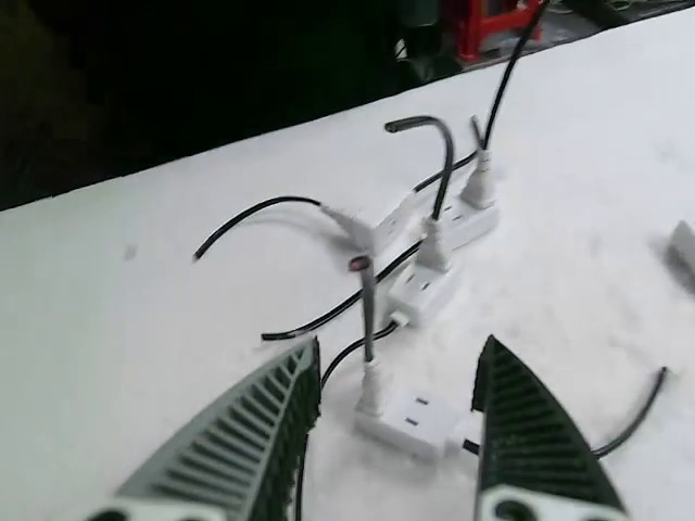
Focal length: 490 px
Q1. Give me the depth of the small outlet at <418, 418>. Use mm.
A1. Approximately 236 millimeters.

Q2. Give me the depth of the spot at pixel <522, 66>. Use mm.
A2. Approximately 389 millimeters.

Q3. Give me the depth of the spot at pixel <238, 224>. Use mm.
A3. Approximately 341 millimeters.

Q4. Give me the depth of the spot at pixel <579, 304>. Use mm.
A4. Approximately 265 millimeters.

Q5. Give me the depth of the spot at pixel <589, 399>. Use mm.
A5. Approximately 236 millimeters.

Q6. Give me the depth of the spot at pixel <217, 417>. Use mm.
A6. Approximately 99 millimeters.

